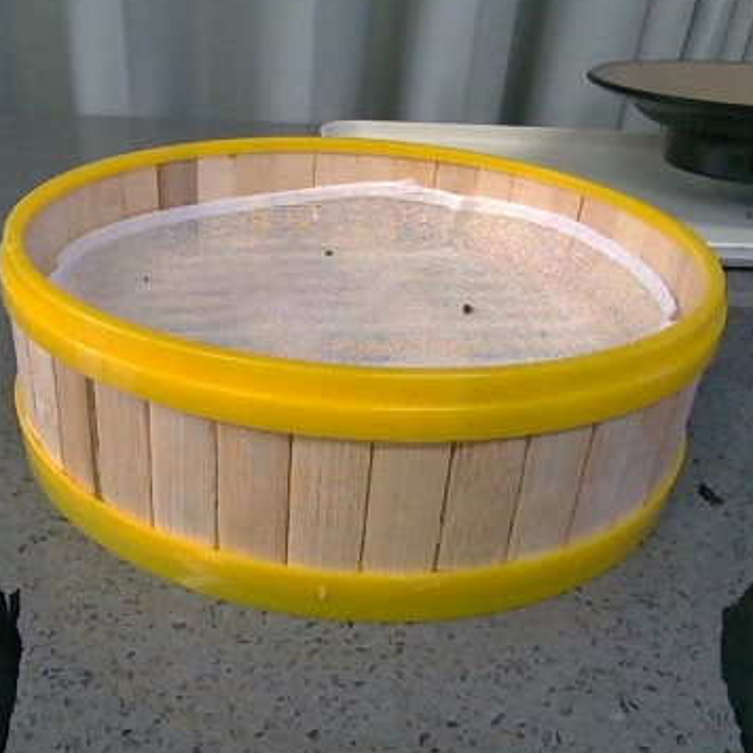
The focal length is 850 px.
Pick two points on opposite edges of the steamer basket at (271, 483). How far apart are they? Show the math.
Real span ≈ 17.8 cm
Opposite edges: (18, 353), (691, 405)
Span in the image = √((691 - 18)² + (405 - 353)²) = 675 px
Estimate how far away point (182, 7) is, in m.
0.694
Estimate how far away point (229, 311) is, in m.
0.299
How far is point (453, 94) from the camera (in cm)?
70.6
